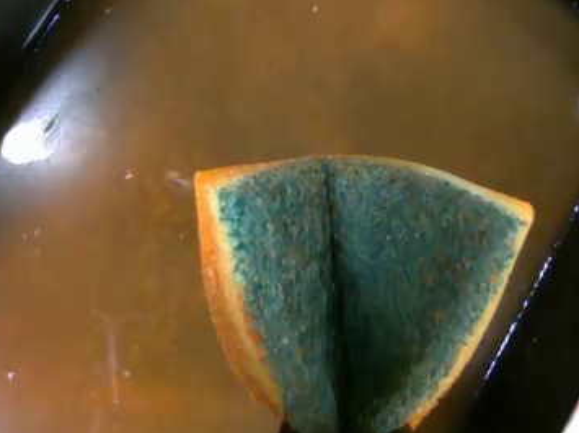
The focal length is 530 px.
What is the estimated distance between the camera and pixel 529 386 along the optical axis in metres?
0.158

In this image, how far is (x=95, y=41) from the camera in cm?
15.9

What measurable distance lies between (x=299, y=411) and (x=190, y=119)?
10.9 cm

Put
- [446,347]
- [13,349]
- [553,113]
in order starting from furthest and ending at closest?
1. [553,113]
2. [13,349]
3. [446,347]

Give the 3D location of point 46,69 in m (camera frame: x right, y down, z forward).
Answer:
(-0.067, -0.041, 0.157)

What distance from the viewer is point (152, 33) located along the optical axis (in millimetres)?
161

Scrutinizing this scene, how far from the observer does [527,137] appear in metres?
0.180

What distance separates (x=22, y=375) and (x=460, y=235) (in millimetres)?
134

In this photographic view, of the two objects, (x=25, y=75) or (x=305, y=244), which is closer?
(x=305, y=244)

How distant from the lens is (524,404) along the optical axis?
0.513 ft

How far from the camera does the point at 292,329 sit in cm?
7.8

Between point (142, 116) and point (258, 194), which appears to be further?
point (142, 116)

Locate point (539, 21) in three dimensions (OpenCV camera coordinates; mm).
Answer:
(88, -69, 180)

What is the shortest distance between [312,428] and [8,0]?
0.125 meters

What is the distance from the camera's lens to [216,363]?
0.165 meters

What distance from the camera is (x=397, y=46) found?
0.566 feet

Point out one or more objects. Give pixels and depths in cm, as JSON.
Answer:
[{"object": "green sponge", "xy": [364, 297], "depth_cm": 8.1}]

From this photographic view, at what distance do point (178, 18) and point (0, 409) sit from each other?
0.123 meters
